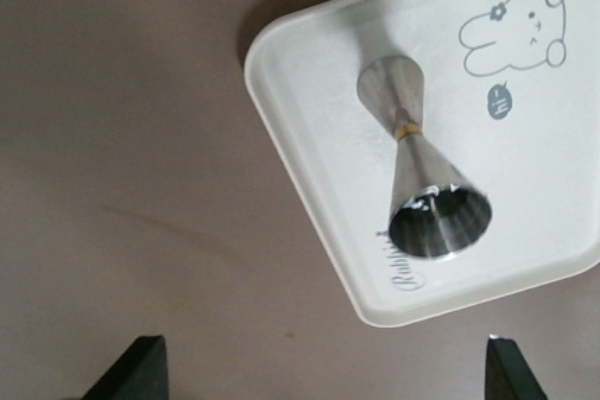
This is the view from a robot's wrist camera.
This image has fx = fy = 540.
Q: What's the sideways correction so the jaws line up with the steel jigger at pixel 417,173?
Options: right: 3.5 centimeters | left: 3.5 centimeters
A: right: 3.5 centimeters
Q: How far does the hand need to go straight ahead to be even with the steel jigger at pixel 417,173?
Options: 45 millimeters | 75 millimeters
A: 75 millimeters
